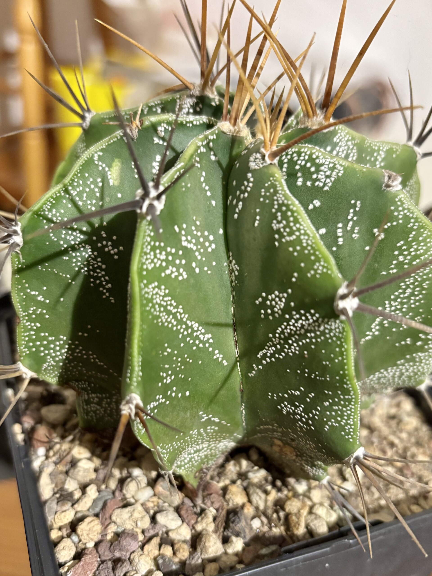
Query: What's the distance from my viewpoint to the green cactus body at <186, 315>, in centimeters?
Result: about 11.9 cm
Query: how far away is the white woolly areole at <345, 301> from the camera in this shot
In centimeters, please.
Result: about 10.6 cm
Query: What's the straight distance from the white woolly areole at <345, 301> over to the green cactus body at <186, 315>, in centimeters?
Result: about 3.2 cm
